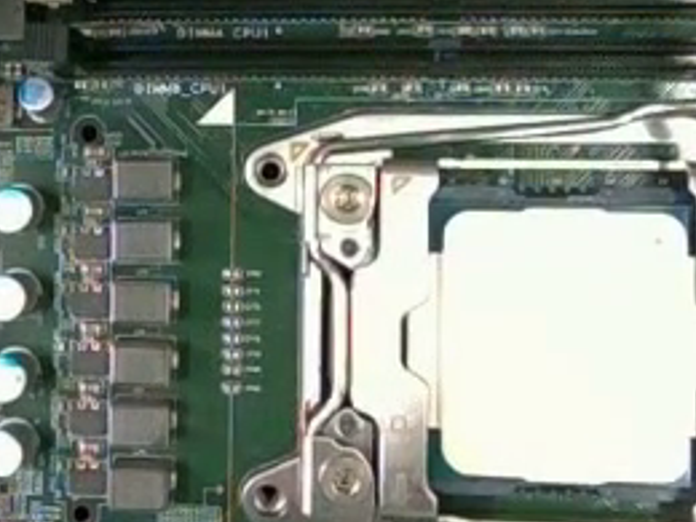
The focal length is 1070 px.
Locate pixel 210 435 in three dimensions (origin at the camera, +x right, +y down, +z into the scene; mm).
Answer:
(-24, 30, 185)

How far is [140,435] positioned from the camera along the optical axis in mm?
179

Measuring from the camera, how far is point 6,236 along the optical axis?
0.593 ft

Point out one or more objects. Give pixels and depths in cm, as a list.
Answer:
- cpu [568,343]: 17.9 cm

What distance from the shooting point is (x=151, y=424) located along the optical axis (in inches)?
7.04

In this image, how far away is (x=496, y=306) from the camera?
0.179 m

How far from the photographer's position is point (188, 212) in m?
0.183

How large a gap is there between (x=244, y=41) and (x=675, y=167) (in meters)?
0.074

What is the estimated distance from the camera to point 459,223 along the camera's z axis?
17.8 cm

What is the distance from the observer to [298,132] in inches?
7.20

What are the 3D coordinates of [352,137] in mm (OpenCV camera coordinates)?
(0, -21, 182)

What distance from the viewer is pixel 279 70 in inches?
7.20

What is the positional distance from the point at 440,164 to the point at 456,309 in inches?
0.95

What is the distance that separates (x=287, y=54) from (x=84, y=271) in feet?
0.169
